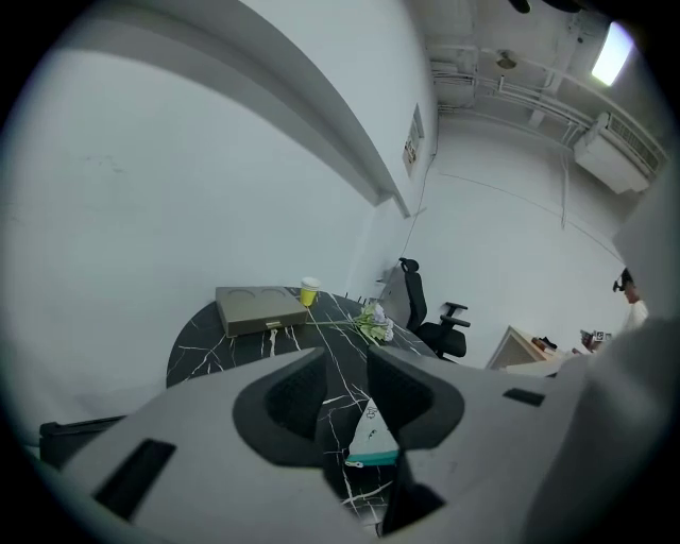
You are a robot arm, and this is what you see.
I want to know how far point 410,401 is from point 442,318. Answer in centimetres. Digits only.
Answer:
136.4
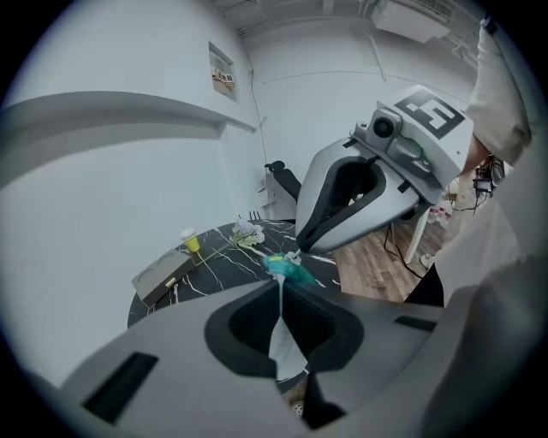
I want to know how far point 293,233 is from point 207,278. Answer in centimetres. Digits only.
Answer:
38.8
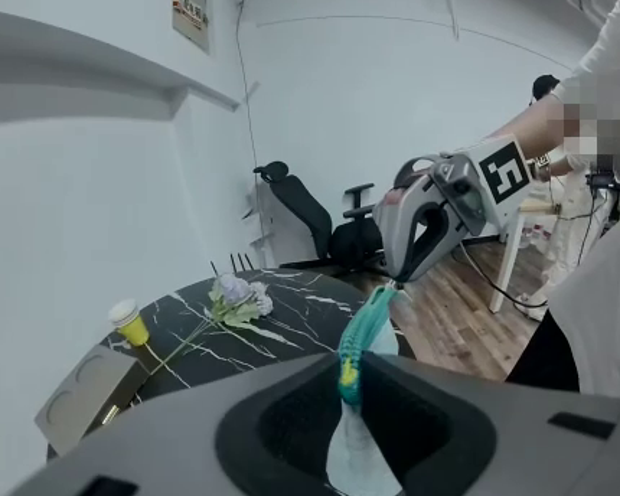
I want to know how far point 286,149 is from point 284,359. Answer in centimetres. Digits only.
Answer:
161.2
